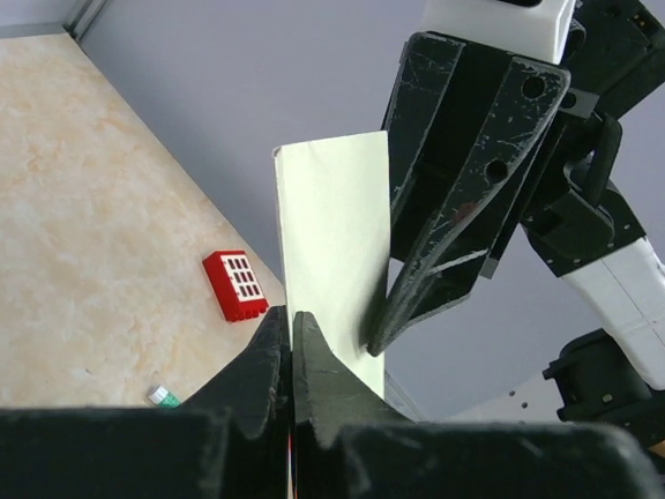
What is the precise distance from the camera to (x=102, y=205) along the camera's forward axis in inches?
24.49

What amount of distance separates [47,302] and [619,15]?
0.524 m

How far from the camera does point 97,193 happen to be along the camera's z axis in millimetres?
624

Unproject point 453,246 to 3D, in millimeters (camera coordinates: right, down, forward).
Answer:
(50, -1, 214)

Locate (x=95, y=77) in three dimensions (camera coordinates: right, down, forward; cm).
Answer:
(-36.6, -26.5, 74.2)

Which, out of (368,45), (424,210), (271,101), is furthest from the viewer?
(271,101)

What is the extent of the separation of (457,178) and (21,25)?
74.9cm

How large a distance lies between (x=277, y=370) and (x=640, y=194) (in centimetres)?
77.0

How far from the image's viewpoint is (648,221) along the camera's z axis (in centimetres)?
73.7

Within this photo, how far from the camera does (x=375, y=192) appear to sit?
0.170 metres

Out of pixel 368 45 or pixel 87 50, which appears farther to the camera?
pixel 87 50

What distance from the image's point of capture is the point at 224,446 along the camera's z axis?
35mm

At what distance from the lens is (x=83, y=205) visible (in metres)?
0.597

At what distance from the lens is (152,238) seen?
66.1 cm

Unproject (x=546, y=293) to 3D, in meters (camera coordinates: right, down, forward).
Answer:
(0.335, 0.071, 0.814)

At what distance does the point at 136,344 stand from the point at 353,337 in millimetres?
450

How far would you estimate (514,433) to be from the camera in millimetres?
35

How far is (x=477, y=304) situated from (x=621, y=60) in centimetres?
63.1

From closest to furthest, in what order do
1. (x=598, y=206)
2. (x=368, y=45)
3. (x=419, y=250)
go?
(x=419, y=250) < (x=598, y=206) < (x=368, y=45)

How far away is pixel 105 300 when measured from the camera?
0.552m

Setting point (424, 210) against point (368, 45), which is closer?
point (424, 210)

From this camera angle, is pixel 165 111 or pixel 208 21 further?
pixel 165 111

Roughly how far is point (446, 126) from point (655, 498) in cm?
18.5
